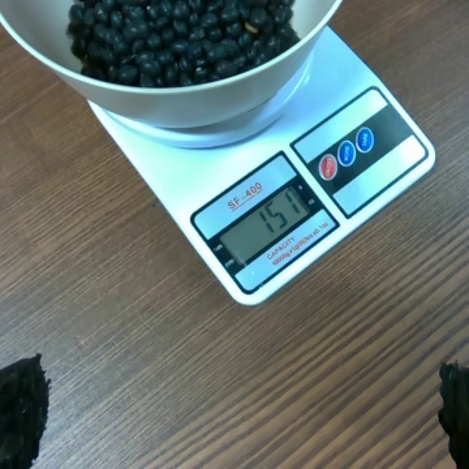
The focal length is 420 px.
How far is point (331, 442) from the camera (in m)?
0.23
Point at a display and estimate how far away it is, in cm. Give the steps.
Pixel: (280, 214)
Endpoints: (229, 252), (300, 198)
Apparent size = sqrt((300 - 229)^2 + (252 - 198)^2) = 89 px
True size: about 5.2 cm
Distance from the camera = focal length * true size / apparent size = 420 * 5.2 / 89 = 24.5 cm
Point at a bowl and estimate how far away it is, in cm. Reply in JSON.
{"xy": [193, 106], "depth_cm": 18.1}
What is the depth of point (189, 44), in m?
0.22
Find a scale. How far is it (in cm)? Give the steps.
Pixel: (271, 181)
Endpoints: (168, 209), (362, 60)
Apparent size = sqrt((362 - 168)^2 + (209 - 60)^2) = 245 px
True size: about 15.1 cm
Distance from the camera = focal length * true size / apparent size = 420 * 15.1 / 245 = 25.9 cm
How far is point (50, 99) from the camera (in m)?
0.28
